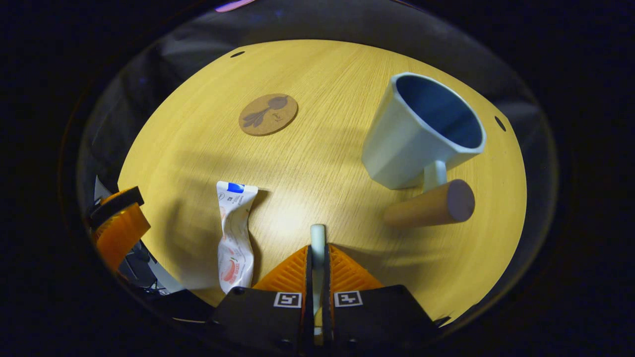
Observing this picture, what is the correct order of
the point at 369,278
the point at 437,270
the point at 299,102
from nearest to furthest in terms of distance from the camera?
the point at 369,278, the point at 437,270, the point at 299,102

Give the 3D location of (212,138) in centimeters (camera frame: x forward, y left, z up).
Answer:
(18.7, 15.4, 7.3)

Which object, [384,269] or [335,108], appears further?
[335,108]

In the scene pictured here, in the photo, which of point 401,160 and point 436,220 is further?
point 401,160

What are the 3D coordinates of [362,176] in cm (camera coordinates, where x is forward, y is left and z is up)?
(16.3, -4.6, 0.8)

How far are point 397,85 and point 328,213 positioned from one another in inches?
5.44

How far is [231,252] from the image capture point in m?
0.13

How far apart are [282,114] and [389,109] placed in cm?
14.9

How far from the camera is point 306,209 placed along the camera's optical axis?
6.14 inches

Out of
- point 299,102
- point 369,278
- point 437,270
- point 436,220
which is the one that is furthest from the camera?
point 299,102

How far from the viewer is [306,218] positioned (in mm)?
153

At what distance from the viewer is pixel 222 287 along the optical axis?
116 millimetres

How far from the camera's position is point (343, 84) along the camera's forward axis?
0.667 ft

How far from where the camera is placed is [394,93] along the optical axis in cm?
7.0

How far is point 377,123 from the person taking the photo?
0.11 metres

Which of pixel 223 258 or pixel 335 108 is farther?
pixel 335 108

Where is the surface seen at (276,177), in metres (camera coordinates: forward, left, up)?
(0.167, 0.045, 0.007)

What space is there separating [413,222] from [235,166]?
0.621ft

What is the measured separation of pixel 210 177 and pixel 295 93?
0.591ft

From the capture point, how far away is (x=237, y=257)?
128 mm

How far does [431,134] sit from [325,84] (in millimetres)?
208

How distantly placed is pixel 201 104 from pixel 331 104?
0.26 metres

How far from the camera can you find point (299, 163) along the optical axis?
0.17m
